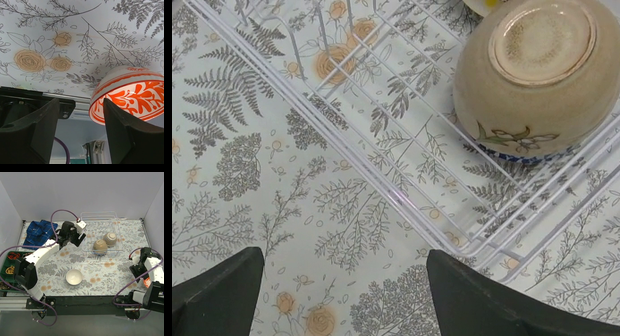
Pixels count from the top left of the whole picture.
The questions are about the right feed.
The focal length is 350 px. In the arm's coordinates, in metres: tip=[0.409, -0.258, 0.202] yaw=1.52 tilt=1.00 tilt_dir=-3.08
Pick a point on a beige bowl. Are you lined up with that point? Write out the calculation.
Beige bowl: at (539, 72)
Where the gripper would land if it went straight down: (378, 255)
Gap right in the picture ≈ 0.109 m
Gap up in the picture ≈ 0.114 m
Picture right, in the arm's axes = (cos(yaw), sin(yaw)) = (cos(1.52), sin(1.52)) = (0.051, 0.999)
Picture up, in the arm's axes = (-sin(yaw), cos(yaw)) = (-0.999, 0.051)
Move = gap right × picture right + gap up × picture up = 0.109 × (0.051, 0.999) + 0.114 × (-0.999, 0.051) = (-0.108, 0.115) m
Target = tip + move = (0.409, -0.258) + (-0.108, 0.115) = (0.301, -0.143) m
Distance to move = √((-0.108)² + 0.115²) = 0.158 m
Lined up (within 0.02 m)? 0.158 ≥ 0.02, so no
